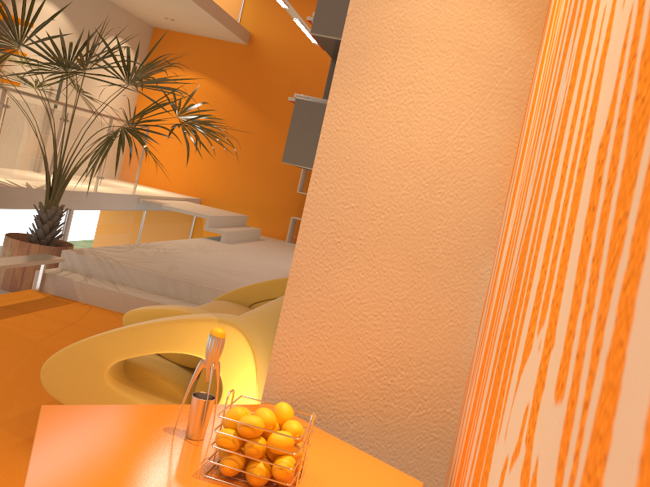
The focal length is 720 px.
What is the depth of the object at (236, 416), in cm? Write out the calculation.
Edges: (244, 406), (224, 427)
Actual size ≈ 6.7 cm
Size in the image = √((244 − 224)² + (427 − 406)²) = 29 px
Depth = focal length × actual size / size in the image = 720 × 6.7 / 29 = 166.3 cm
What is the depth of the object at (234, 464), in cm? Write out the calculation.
Edges: (220, 462), (245, 462)
Actual size ≈ 5.7 cm
Size in the image = 245 − 220 = 25 px
Depth = focal length × actual size / size in the image = 720 × 5.7 / 25 = 164.2 cm
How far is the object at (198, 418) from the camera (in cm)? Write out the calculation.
Edges: (205, 392), (192, 440)
Actual size ≈ 12.4 cm
Size in the image = √((205 − 192)² + (440 − 392)²) = 50 px
Depth = focal length × actual size / size in the image = 720 × 12.4 / 50 = 178.6 cm
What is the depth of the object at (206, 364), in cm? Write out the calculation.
Edges: (225, 334), (185, 435)
Actual size ≈ 27.3 cm
Size in the image = √((225 − 185)² + (435 − 334)²) = 109 px
Depth = focal length × actual size / size in the image = 720 × 27.3 / 109 = 180.3 cm
